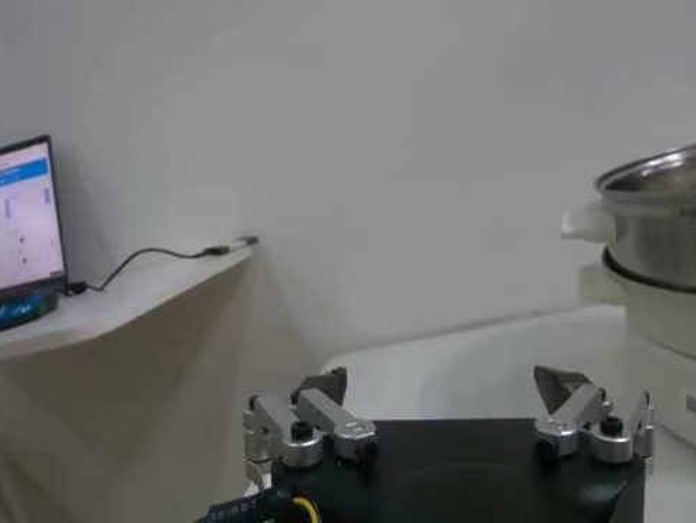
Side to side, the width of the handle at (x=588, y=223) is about 5 cm.
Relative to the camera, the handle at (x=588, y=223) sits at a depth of 41 cm.
